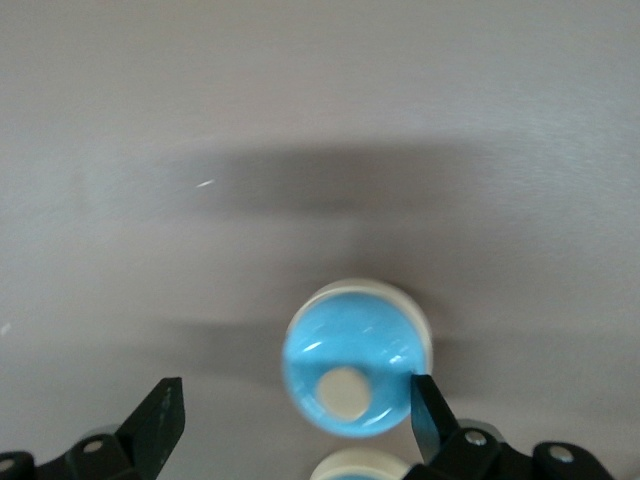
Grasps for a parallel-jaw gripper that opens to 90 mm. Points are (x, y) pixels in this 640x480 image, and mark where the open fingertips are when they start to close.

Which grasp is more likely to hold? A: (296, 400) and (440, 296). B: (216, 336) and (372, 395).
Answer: A

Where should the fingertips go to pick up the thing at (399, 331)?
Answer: [[276, 313], [445, 383]]

